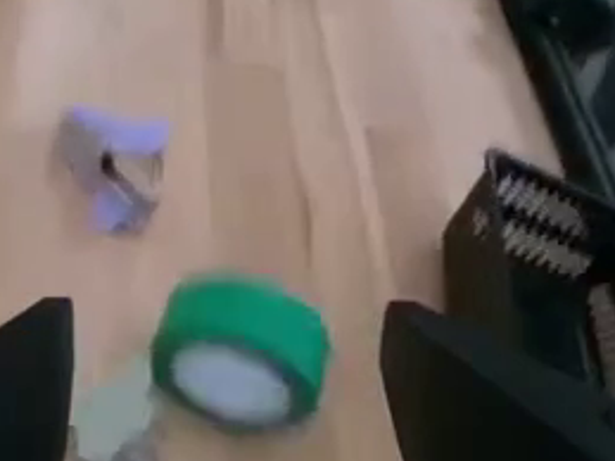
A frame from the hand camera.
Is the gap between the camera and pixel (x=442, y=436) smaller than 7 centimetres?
No
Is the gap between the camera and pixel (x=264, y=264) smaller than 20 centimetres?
No
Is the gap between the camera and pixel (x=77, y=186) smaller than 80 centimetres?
Yes
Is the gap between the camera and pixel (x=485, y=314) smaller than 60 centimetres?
Yes
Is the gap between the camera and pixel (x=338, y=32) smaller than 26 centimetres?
No
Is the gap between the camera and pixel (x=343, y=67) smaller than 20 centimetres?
No
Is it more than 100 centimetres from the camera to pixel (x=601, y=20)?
No
